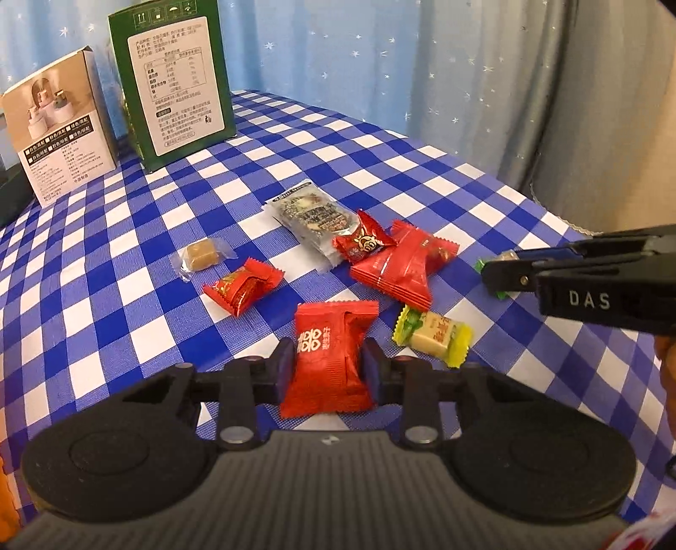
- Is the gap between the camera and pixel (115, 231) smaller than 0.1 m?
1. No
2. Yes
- 1.
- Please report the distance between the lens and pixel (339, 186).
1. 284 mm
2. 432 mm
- 1.
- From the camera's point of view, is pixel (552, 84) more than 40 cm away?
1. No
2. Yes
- 2.
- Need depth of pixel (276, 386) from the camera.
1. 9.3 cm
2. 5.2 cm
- 1.
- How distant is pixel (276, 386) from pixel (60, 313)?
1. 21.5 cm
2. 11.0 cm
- 1.
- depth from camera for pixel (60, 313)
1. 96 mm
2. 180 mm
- 2.
